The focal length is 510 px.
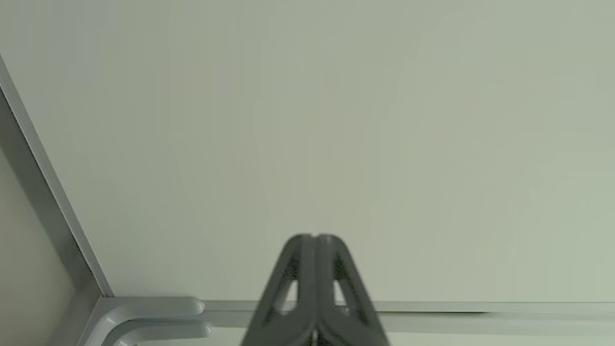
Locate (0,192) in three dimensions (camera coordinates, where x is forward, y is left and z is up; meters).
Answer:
(0.778, 0.482, -0.028)

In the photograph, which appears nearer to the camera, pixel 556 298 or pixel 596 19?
pixel 596 19

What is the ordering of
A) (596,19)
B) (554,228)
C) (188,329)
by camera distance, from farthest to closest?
(188,329) > (554,228) > (596,19)

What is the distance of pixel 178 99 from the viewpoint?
2.250 feet

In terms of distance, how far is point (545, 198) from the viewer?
0.732 m

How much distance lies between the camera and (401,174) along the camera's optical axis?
0.730 metres

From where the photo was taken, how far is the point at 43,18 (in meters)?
0.634

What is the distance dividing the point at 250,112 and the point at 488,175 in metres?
0.344

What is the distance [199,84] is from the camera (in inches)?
26.54

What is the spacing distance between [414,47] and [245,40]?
0.204 m

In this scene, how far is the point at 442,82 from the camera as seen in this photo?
656mm

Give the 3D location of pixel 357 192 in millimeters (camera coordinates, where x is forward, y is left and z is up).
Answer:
(752, -76, -28)

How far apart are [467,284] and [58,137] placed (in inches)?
26.71

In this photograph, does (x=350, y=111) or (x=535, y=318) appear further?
(x=535, y=318)

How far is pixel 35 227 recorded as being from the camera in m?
0.851

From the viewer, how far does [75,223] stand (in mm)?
804

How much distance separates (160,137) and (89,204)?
0.179m

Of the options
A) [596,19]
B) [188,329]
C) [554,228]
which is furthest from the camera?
[188,329]

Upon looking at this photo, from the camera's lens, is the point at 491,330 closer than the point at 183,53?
No

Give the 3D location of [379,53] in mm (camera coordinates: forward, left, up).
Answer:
(643, -88, 144)

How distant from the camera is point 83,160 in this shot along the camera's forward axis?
0.738 metres

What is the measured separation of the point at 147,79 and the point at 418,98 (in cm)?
34.9

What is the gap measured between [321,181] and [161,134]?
0.237 metres
